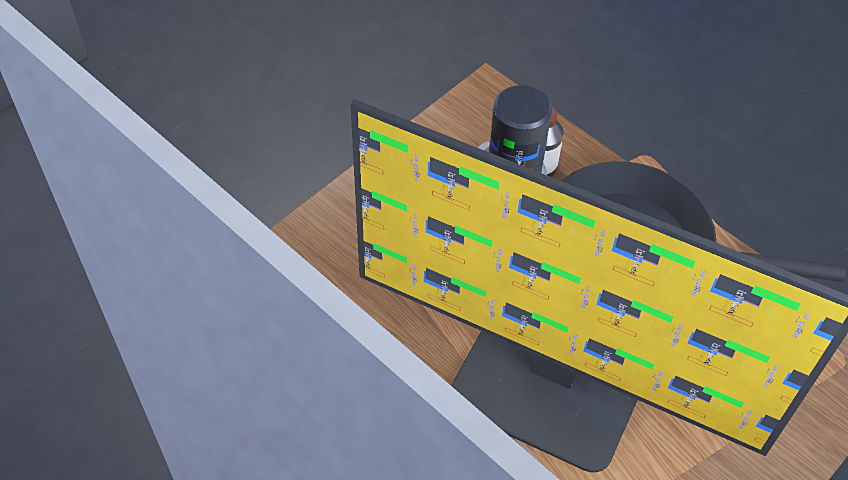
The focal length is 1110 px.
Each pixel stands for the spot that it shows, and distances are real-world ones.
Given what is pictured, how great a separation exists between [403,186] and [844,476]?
4.025 feet

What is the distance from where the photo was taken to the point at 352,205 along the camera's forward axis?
1.585m

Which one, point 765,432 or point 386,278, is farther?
point 386,278

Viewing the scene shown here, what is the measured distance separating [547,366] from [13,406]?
3.783 ft

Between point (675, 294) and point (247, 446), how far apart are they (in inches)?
19.93

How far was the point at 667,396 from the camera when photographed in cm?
129.7

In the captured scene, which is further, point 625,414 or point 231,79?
point 231,79

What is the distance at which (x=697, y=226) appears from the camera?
154.5 cm

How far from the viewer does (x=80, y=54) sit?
2556mm

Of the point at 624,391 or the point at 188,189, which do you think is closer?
the point at 188,189

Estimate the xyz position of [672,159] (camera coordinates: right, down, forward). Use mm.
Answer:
(547, -177, 2440)

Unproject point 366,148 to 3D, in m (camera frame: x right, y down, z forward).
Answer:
(-0.062, -0.099, 1.201)

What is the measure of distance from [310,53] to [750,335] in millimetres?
1674

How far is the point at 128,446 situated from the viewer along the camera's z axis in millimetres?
2030

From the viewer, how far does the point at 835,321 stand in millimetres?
1055

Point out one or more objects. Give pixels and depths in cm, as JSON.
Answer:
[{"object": "can", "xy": [521, 126], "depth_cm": 122.9}]

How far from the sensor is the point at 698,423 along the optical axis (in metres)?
1.311

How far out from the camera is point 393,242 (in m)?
1.323
